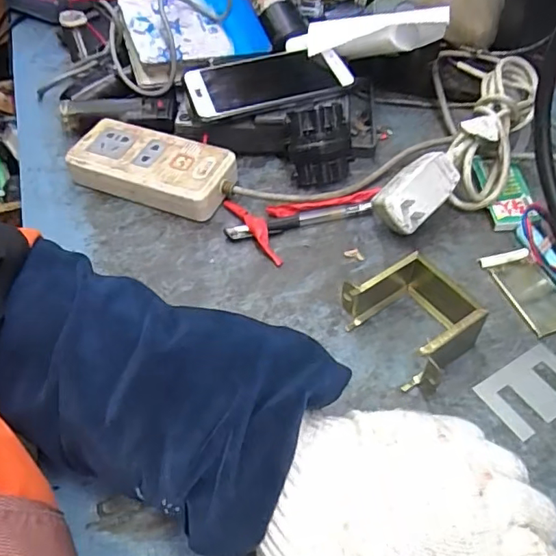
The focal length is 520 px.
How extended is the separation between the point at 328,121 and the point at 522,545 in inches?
13.81

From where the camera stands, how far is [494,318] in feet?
1.27

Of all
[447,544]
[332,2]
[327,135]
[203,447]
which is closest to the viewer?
[447,544]

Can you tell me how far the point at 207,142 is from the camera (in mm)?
495

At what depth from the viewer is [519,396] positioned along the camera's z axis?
0.35m

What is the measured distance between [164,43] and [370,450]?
1.503 feet

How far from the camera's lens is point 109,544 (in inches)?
11.86

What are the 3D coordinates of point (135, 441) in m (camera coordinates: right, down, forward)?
(-0.065, 0.075, 0.240)

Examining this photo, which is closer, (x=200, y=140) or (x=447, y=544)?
(x=447, y=544)

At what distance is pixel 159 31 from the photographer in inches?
21.25

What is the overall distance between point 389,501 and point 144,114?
0.45 m

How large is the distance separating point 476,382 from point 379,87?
1.131ft

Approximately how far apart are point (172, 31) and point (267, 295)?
1.037ft

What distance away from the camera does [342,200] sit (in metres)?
0.47

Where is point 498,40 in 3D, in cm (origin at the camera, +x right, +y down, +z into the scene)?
(24.2, -26.2, 57.8)

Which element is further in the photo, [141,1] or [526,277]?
[141,1]

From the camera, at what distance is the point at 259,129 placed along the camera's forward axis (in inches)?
19.27

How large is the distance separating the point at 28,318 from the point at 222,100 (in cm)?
28.5

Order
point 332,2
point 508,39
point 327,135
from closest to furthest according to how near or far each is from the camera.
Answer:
point 327,135 → point 508,39 → point 332,2

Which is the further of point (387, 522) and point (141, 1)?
point (141, 1)

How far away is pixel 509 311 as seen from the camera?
387mm

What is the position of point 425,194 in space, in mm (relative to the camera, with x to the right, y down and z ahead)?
(117, -67, 417)

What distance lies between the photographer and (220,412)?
237 millimetres
